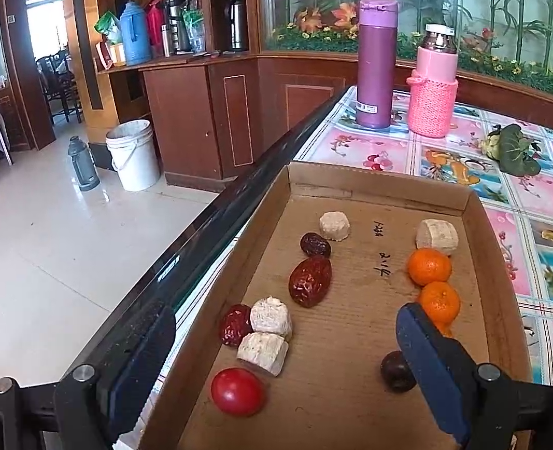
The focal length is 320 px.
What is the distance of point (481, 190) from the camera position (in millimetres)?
342

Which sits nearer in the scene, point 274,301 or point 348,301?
point 274,301

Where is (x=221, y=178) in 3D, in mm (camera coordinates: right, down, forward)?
(-293, -245, 1670)

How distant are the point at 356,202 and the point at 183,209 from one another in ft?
4.668

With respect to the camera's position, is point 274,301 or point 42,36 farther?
point 42,36

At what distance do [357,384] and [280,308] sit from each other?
7.0cm

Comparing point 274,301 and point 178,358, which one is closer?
point 178,358

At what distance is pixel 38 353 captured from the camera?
94.4 cm

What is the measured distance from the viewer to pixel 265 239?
28.7cm

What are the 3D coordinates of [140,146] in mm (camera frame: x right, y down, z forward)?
(-790, -448, 1690)

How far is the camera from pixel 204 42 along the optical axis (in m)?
1.414

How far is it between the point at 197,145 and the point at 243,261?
4.827 feet

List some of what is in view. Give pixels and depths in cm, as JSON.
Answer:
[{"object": "purple flask", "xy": [375, 63], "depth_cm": 44.0}, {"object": "pink knit-covered bottle", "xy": [435, 81], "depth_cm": 40.8}, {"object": "shallow cardboard tray", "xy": [496, 284], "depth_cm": 20.3}, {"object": "red cherry tomato", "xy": [238, 391], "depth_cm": 15.5}, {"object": "dark plum", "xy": [397, 370], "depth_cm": 16.3}]

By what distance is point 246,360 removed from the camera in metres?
0.175

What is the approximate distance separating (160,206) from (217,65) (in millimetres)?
811

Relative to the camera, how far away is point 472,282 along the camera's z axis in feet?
0.770

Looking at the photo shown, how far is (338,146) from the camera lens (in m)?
0.452

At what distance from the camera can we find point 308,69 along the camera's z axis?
129.3cm
